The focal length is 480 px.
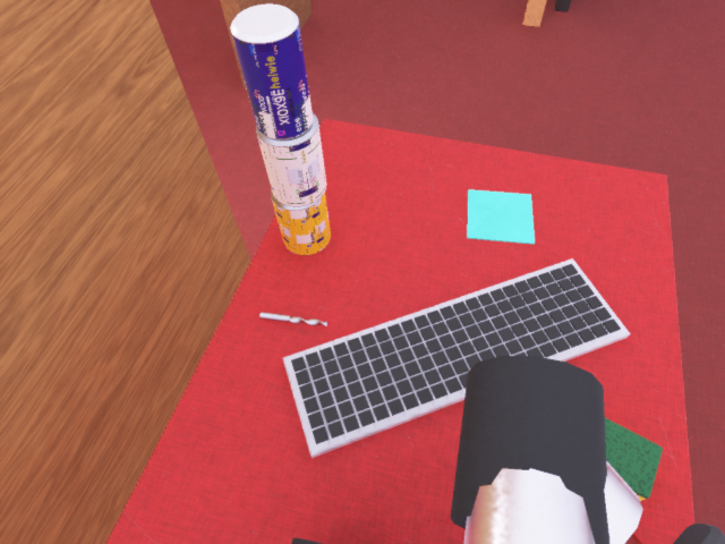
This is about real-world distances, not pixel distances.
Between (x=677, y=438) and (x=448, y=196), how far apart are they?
45.1 centimetres

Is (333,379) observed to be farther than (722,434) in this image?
No

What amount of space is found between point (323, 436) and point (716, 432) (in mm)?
1165

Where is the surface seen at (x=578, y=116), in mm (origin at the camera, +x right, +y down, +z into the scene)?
(861, -622, 1905)

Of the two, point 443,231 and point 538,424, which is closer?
point 538,424

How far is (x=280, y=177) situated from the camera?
588mm

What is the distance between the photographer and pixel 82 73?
71.9 cm

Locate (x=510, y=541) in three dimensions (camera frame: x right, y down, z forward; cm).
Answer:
(8.9, 16.2, 28.8)

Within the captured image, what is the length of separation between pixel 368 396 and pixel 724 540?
34.9 centimetres

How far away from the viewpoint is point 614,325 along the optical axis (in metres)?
0.62

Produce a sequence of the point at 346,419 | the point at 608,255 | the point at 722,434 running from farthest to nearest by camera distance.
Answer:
the point at 722,434, the point at 608,255, the point at 346,419

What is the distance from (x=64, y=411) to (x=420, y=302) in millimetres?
657

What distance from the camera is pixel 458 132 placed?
6.159ft

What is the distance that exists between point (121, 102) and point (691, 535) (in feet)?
3.06

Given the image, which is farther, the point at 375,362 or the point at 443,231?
the point at 443,231

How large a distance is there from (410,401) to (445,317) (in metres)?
0.12

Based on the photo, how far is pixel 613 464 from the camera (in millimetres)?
511

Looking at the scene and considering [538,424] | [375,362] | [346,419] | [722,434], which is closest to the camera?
[538,424]

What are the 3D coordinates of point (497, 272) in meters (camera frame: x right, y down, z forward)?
(0.197, 0.001, 0.696)

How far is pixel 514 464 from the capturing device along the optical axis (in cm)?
32.8

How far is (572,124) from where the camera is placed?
1.88 meters

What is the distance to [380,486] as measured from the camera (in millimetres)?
539

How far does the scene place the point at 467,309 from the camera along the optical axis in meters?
0.64
